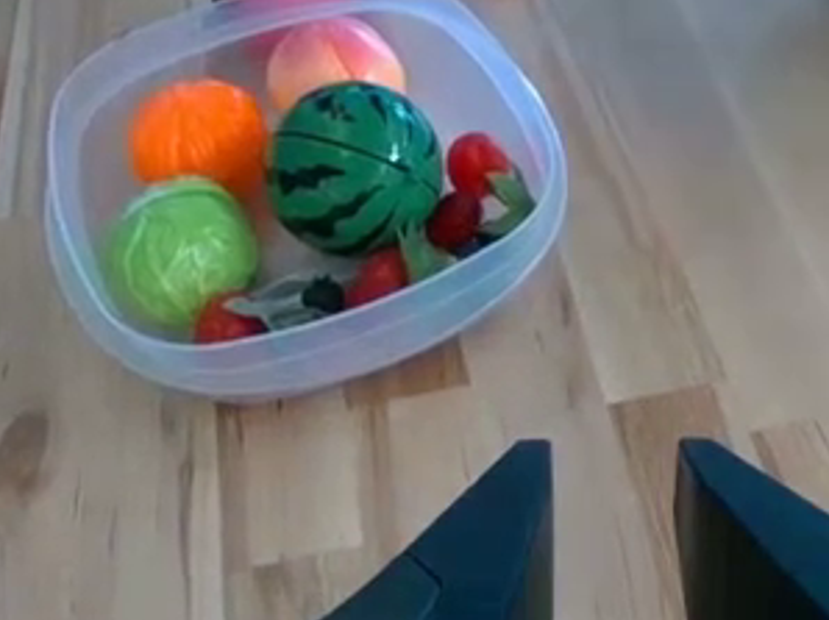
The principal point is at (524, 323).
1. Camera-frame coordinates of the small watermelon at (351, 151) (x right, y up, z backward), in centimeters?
(-6.1, 5.7, -29.3)
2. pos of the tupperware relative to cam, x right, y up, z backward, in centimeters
(-2.7, 9.5, -35.8)
